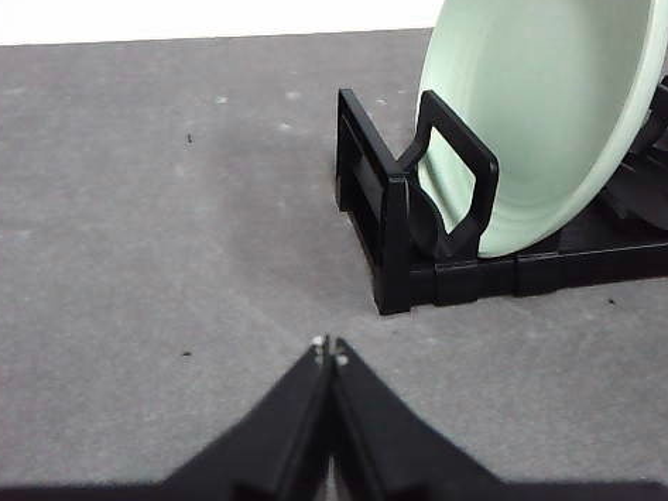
**Say the depth of the green plate at (547, 68). Roughly is fine.**
That's 339 mm.

**Does pixel (61, 498) or the plate rack at (432, 222) sit farther from the camera?**
The plate rack at (432, 222), by depth.

**Say whether pixel (596, 253) is located less than 600 mm from the camera that shot this. (Y/N)**
Y

